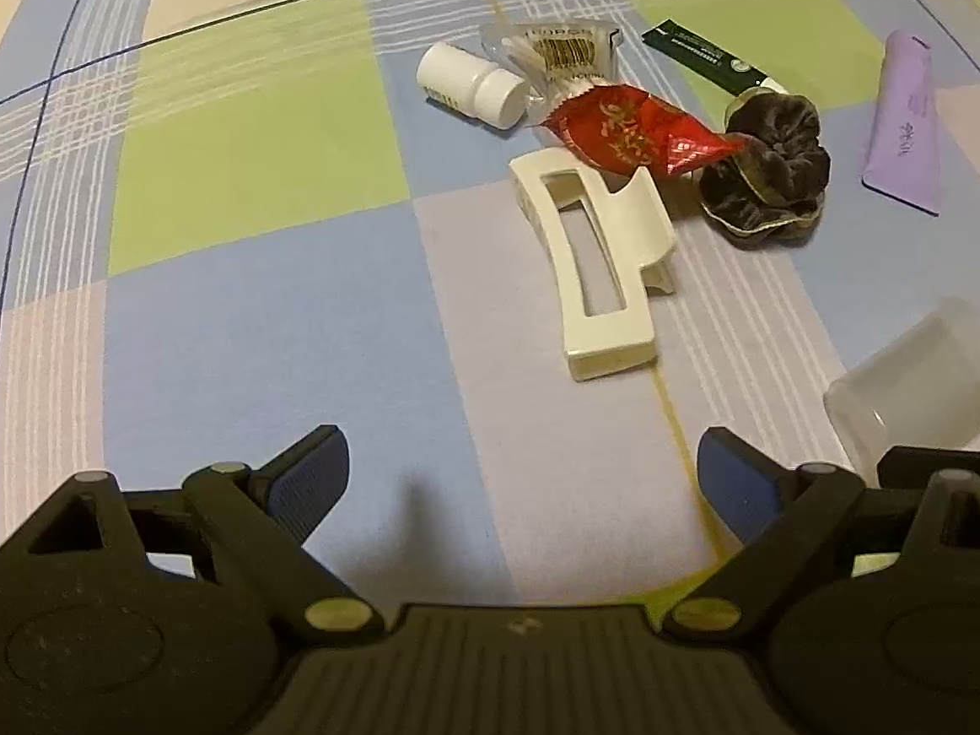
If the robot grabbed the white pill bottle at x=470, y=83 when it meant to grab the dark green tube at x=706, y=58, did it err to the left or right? left
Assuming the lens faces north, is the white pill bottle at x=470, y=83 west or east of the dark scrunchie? west
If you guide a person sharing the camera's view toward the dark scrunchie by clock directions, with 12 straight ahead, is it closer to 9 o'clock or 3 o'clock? 3 o'clock
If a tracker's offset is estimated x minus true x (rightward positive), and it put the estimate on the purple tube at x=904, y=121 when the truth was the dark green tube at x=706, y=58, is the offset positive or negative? positive
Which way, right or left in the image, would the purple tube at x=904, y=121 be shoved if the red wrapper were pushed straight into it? right
